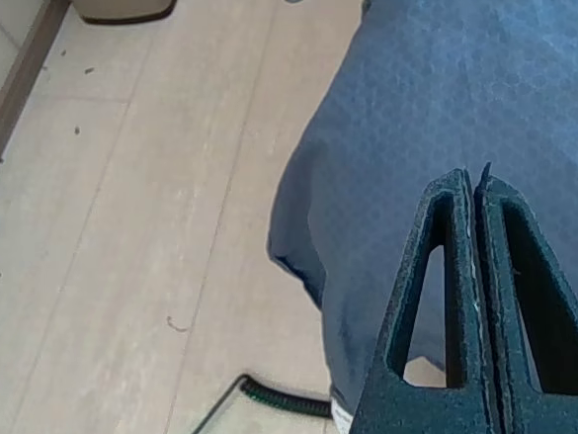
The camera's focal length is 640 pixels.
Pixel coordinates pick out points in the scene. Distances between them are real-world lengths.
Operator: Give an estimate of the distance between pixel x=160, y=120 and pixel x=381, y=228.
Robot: Roughly 92.6 centimetres.
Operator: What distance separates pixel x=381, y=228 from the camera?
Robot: Roughly 35.4 centimetres.
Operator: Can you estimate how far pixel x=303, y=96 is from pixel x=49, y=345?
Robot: Roughly 58.0 centimetres.
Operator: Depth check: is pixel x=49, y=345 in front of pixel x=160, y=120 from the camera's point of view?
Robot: Yep.
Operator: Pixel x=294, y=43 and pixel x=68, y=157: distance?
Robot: Roughly 45.0 centimetres.
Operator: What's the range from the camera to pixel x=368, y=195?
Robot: Roughly 35.9 centimetres.
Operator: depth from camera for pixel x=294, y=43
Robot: Roughly 123.3 centimetres.
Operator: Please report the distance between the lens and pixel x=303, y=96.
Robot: Roughly 118.8 centimetres.
